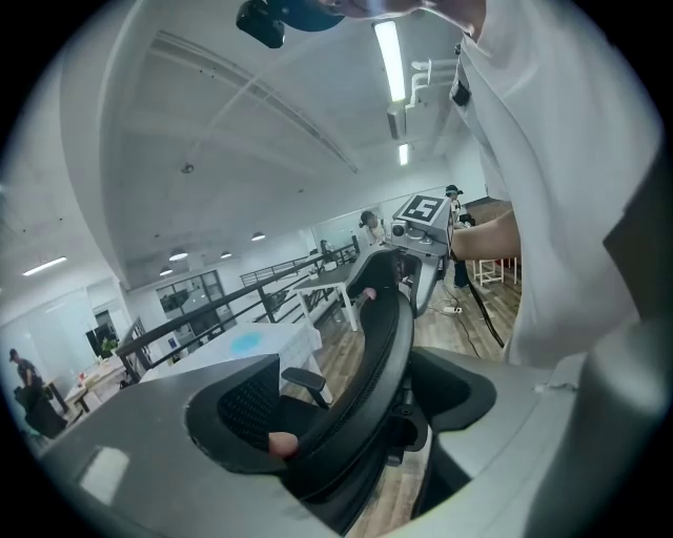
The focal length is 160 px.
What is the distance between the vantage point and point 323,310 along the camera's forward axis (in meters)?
2.710

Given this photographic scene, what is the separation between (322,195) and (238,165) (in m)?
3.039

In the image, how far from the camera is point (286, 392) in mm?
1276

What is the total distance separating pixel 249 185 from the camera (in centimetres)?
361.8

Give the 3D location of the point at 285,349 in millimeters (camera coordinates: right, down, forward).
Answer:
(-285, 417, 765)

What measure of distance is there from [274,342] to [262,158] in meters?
3.563

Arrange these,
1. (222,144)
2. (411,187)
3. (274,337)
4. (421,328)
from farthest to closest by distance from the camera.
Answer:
(411,187), (222,144), (421,328), (274,337)

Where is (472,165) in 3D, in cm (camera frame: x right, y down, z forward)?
(303.7, -240.4, 262.5)

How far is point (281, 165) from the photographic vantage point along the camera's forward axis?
3.259 m

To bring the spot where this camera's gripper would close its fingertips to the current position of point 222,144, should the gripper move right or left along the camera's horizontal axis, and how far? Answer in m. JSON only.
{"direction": "left", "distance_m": 1.965}

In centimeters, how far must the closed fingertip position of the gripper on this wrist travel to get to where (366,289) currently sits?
15.1

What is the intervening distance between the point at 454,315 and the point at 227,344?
2.254 m

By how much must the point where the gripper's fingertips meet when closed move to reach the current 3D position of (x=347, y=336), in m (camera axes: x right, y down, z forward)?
(0.089, 0.783, 1.802)

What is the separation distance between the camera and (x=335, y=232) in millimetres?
5578

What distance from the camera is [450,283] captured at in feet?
7.936

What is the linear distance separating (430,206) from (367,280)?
5.95 inches

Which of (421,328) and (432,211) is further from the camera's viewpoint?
(421,328)

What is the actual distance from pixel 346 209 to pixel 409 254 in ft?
17.765

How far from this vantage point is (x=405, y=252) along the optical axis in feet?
0.762

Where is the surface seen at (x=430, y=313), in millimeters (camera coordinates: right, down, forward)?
(1149, 552, 1828)

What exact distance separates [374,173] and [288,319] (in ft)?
16.130

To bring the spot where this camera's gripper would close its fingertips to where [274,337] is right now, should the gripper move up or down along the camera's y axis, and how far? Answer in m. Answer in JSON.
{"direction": "down", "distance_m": 0.353}

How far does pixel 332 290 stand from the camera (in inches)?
139.37

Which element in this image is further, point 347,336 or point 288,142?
point 288,142

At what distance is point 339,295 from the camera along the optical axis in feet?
10.573

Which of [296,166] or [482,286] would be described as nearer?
[482,286]

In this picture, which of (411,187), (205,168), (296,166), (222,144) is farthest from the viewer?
(411,187)
